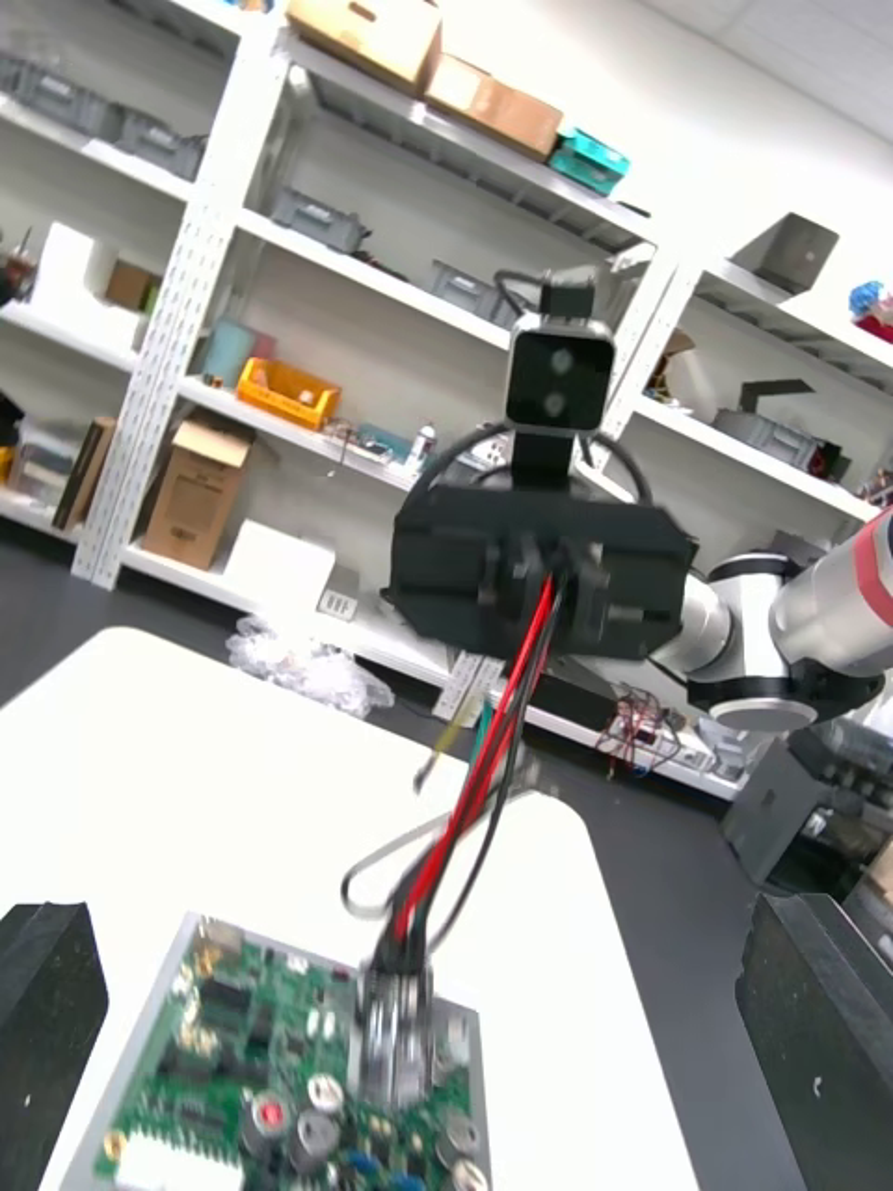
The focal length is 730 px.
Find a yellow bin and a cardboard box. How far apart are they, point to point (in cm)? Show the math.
Yellow bin: at (274, 386), depth ≈ 260.0 cm
Cardboard box: at (205, 469), depth ≈ 251.8 cm
Offset across the image ≈ 38.2 cm
Depth offset = 260.0 - 251.8 = 8.2 cm
Total distance = √(offset across the image² + depth offset²) = √(38.2² + 8.2²) = 39.1 cm
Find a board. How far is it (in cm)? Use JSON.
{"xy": [224, 1065], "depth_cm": 36.0}
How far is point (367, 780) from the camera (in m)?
0.928
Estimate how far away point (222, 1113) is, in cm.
34.0
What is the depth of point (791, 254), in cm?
219.5
